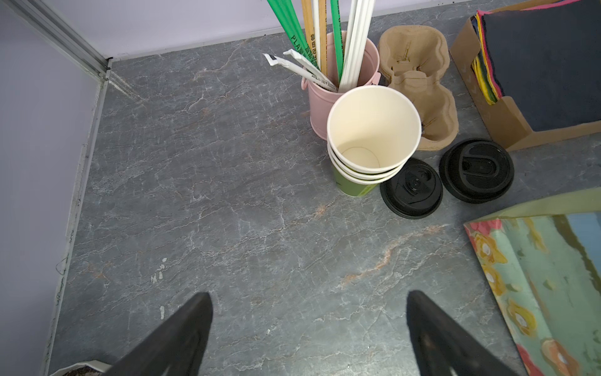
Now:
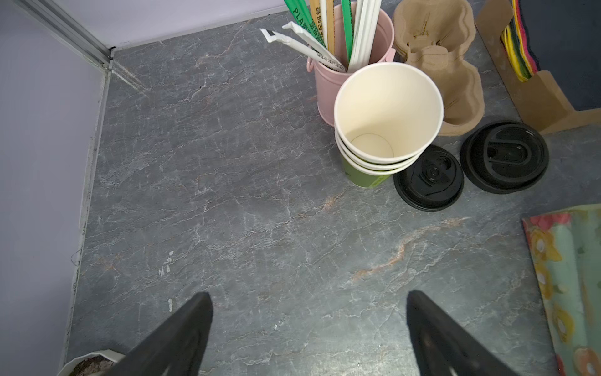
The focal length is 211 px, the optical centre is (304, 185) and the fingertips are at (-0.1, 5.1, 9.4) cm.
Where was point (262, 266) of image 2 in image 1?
[256, 272]
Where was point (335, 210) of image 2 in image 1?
[326, 217]
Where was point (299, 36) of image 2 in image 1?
[297, 60]
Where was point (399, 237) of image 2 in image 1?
[386, 243]
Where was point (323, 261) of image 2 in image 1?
[315, 266]
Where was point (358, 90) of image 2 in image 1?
[348, 109]
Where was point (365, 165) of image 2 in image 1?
[354, 174]
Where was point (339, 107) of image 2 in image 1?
[331, 123]
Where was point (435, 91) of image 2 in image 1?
[414, 111]
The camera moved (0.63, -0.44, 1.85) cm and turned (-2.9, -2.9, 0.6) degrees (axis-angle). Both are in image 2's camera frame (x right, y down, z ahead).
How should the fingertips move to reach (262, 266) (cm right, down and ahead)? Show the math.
Same point in image 1: (256, 272)
Lens distortion: small
Without the rotation = (256, 272) rotated by (2.9, 2.9, -0.6) degrees = (269, 259)
Disparity in x = 269 - 262 = 7 px, too small to triangulate
Depth ~ 30.5 cm
Right of the camera ~ -6.0 cm
Down from the camera ~ 10.9 cm
From the fingertips = (right, down, depth) - fingertips = (-6.0, 10.9, 30.5) - (-0.1, 5.1, 9.4) = (-5.9, 5.8, 21.1) cm
Between the fingers? no
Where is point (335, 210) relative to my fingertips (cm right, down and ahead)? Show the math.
Same point in image 1: (326, 217)
Lens distortion: small
Without the rotation = (326, 217) rotated by (2.9, 2.9, -0.6) degrees = (337, 206)
Disparity in y = 206 - 210 = -4 px, too small to triangulate
Depth ~ 31.0 cm
Right of the camera ~ 4.5 cm
Down from the camera ~ 3.4 cm
From the fingertips = (right, down, depth) - fingertips = (4.5, 3.4, 31.0) - (-0.1, 5.1, 9.4) = (4.6, -1.7, 21.6) cm
Between the fingers? no
